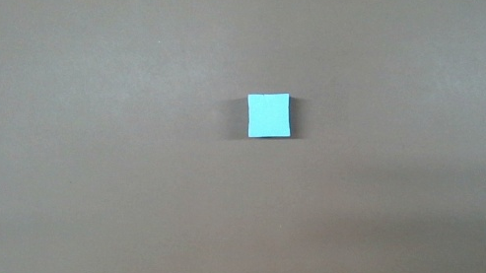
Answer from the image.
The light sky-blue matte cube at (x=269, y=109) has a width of 5.6 centimetres.
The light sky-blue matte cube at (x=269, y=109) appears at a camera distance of 54.4 centimetres.
